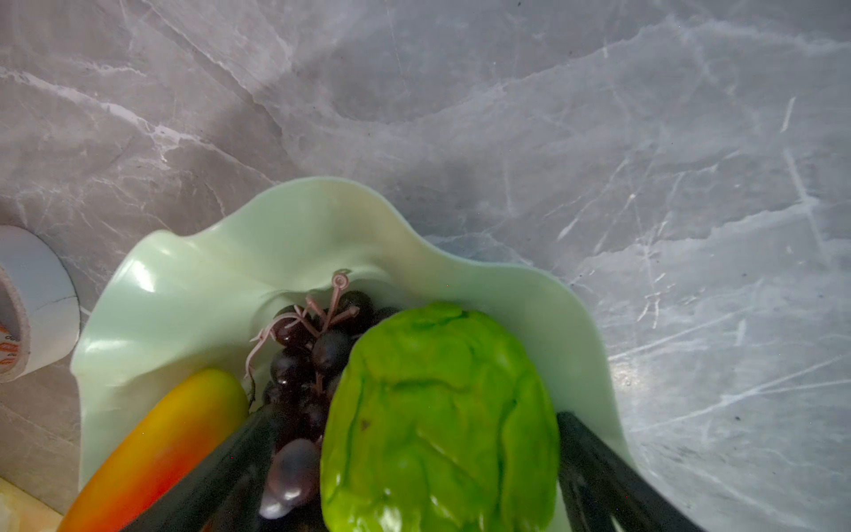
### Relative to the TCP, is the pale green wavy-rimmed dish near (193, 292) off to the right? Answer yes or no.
no

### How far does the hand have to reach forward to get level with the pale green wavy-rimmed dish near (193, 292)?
approx. 3.8 cm

